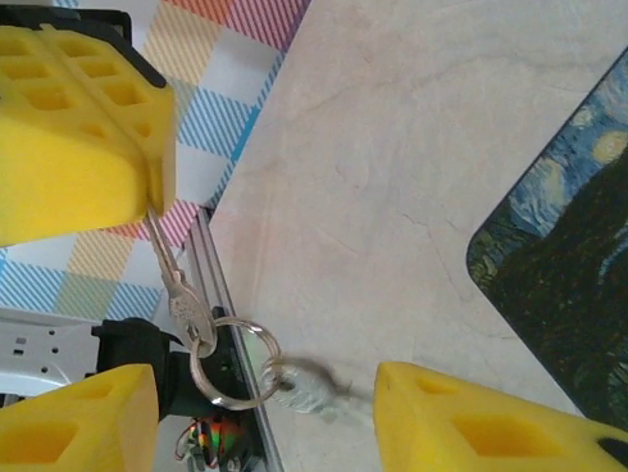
- What's the z-distance of the key @ column 308, row 390 from the camera?
a: 0.404 meters
b: 0.098 meters
c: 0.199 meters
- a
- Lateral offset, tool tip to the key @ column 308, row 390?
a: right: 0.040 meters
b: left: 0.040 meters
- a
